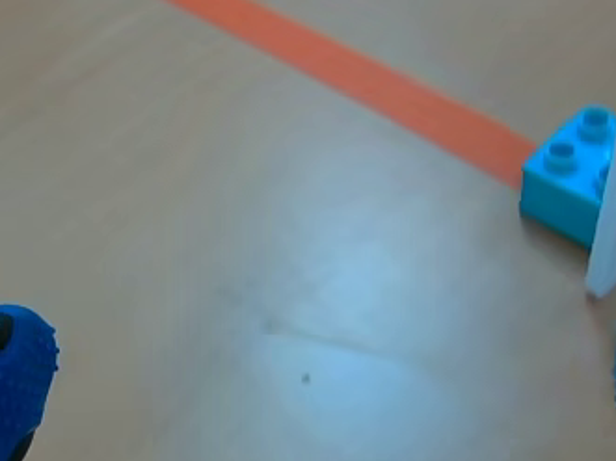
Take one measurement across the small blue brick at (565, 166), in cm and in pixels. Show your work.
Actual size ≈ 3.6 cm
Edges: (551, 229), (578, 113)
Size in pixels = √((578 - 551)² + (229 - 113)²) = 119 px
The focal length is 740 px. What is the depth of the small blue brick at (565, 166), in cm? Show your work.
Distance = focal length × actual size / size in pixels = 740 × 3.6 / 119 = 22.4 cm
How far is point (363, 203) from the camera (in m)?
0.236
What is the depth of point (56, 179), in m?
0.266
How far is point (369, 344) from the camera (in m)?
0.208
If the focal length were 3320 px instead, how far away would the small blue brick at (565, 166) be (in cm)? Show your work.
Distance = focal length × actual size / size in pixels = 3320 × 3.6 / 119 = 100.4 cm
